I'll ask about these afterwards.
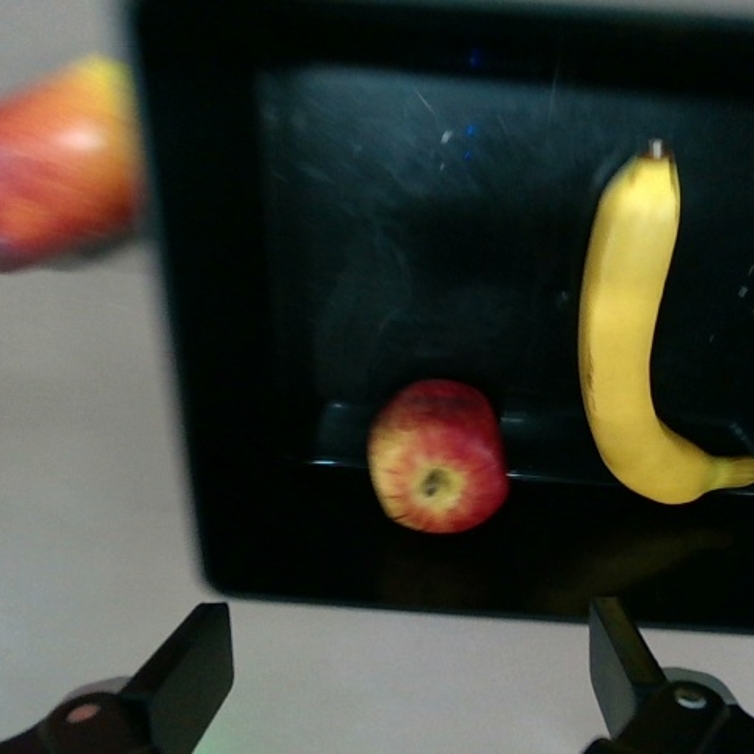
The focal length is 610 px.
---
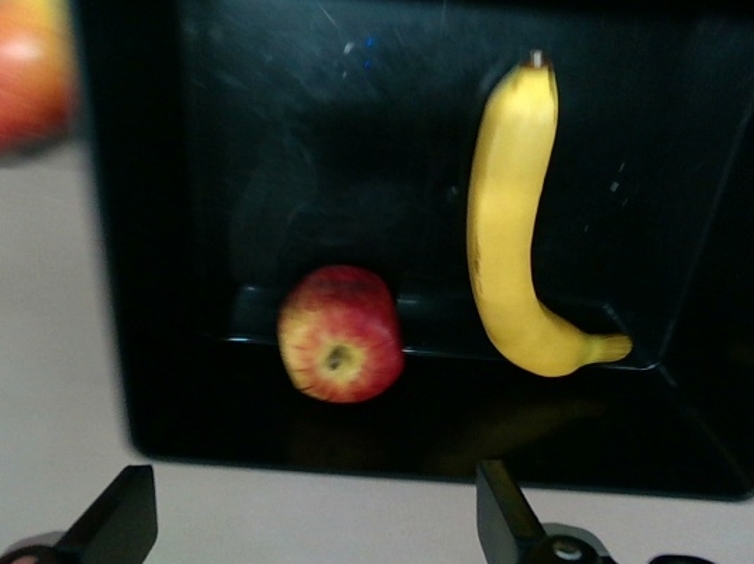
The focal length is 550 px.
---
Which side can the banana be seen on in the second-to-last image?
right
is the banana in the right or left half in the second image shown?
right
